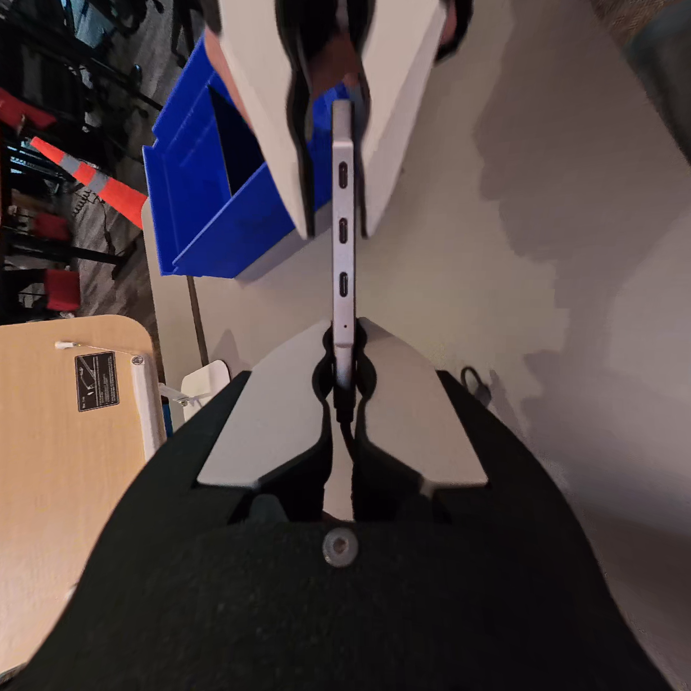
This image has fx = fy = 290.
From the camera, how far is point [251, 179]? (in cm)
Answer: 27.3
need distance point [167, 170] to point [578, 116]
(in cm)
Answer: 50.5
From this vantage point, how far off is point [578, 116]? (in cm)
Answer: 21.0
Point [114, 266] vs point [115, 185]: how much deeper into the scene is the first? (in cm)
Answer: 119.6
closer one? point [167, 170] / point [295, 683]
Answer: point [295, 683]
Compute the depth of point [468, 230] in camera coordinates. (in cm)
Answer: 25.5
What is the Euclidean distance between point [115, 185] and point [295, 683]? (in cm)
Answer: 223.0
